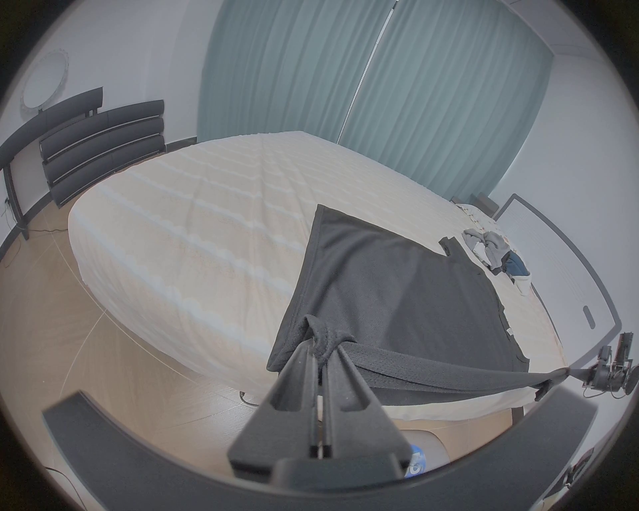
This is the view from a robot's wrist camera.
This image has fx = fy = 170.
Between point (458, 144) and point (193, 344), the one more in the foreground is point (193, 344).
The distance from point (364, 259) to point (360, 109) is 161.3 centimetres.
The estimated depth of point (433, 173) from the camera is 140.3 centimetres.
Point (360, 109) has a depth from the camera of 120.6 centimetres.
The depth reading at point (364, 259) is 27.5 centimetres.
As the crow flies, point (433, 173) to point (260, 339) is 193.6 centimetres.
